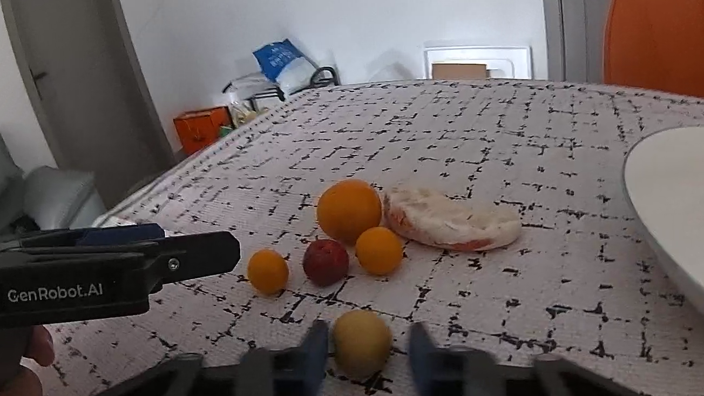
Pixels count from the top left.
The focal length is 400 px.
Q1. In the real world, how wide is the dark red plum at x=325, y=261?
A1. The span of the dark red plum at x=325, y=261 from edge to edge is 2.5 cm.

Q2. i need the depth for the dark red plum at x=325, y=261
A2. The distance between the camera and the dark red plum at x=325, y=261 comes out to 20.8 cm.

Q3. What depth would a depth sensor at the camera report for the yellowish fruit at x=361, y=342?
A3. The camera is separated from the yellowish fruit at x=361, y=342 by 14.6 cm.

